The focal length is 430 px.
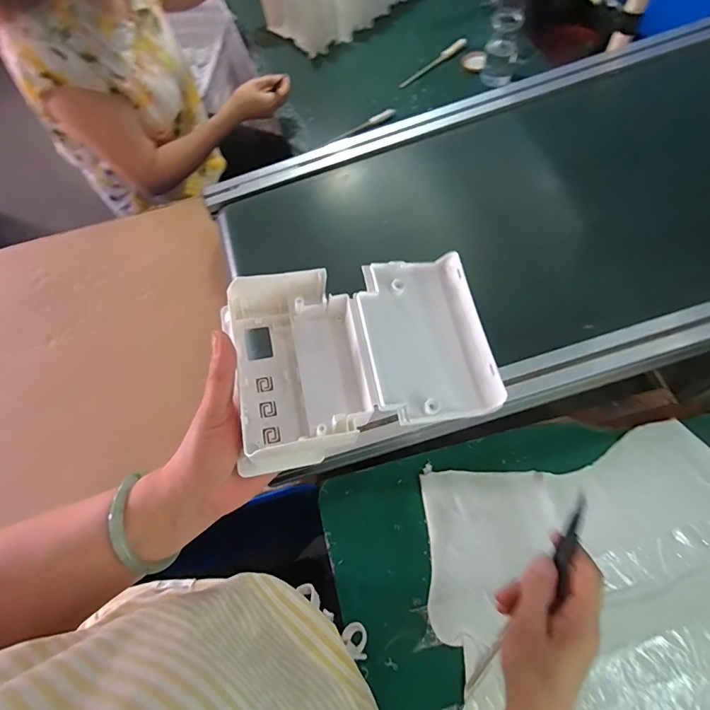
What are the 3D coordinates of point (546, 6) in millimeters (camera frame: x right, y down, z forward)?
(680, -1234, 1536)

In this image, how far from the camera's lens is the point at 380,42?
102.9 centimetres

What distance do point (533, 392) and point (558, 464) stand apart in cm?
15.7

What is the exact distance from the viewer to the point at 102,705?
0.21 metres

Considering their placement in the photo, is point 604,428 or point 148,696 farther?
point 604,428

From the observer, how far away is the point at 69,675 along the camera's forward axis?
0.22m

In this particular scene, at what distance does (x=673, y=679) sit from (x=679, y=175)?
0.65 meters

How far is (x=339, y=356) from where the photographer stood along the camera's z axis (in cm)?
35.0

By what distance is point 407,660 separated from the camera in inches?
20.95

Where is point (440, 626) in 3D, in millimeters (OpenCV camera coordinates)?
(107, 341, 544)

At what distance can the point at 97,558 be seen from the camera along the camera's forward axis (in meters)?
0.32

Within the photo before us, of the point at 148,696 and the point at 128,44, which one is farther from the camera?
the point at 128,44

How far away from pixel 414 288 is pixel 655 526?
0.50 meters

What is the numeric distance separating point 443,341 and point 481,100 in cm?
54.8

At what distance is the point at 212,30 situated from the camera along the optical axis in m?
1.49

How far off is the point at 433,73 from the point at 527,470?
34.12 inches

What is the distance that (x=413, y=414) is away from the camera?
30.3 centimetres

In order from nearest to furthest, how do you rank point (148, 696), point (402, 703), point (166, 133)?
point (148, 696) → point (402, 703) → point (166, 133)

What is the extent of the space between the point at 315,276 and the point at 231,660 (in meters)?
0.27

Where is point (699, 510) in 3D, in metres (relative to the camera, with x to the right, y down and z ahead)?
(0.453, 0.205, 0.569)

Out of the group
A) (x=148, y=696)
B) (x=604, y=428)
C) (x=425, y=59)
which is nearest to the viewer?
(x=148, y=696)

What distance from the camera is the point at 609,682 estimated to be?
20.15 inches

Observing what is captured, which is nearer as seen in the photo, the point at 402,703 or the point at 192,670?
the point at 192,670
